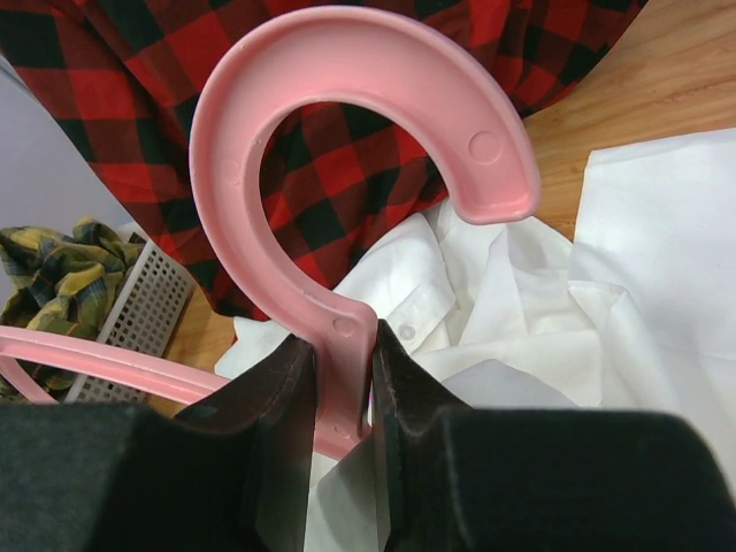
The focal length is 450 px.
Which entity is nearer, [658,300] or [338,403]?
[338,403]

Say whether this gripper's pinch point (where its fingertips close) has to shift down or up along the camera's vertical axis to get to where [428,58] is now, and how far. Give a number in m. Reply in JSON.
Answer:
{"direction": "up", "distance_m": 0.059}

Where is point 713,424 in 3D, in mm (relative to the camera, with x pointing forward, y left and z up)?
(257, -203, -88)

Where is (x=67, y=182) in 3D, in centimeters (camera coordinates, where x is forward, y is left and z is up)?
(84.1, 56.5, 17.3)

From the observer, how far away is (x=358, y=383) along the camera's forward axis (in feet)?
0.30

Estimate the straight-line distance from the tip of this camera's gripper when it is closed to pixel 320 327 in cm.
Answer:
3.3

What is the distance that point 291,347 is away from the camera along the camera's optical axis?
0.11 metres

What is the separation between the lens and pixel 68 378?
45.1 cm

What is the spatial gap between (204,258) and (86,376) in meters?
0.18

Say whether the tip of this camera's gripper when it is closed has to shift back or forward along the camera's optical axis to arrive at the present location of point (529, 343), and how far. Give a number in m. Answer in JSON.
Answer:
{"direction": "forward", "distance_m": 0.163}

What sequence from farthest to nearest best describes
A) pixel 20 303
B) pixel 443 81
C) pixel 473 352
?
pixel 20 303 > pixel 473 352 > pixel 443 81

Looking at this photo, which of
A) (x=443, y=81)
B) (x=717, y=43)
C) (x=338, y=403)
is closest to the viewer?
(x=443, y=81)

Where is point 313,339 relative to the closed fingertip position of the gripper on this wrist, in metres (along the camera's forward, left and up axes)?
(-0.029, 0.007, 0.002)

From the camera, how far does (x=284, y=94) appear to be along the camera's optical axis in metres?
0.09

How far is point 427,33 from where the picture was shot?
7.8 cm

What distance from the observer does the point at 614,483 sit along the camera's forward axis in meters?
0.03

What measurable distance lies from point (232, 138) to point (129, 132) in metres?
0.30

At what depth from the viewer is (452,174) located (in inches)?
3.64

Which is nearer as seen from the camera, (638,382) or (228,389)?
(228,389)

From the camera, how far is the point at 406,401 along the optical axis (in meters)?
0.08

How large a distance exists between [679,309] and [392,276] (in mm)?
214

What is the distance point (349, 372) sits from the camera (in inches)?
3.89

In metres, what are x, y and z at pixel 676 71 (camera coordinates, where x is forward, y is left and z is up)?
(0.425, -0.300, 0.194)

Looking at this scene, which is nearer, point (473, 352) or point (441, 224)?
point (473, 352)

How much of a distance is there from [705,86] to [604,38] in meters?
0.10

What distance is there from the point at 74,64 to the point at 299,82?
317mm

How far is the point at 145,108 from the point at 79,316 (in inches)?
10.23
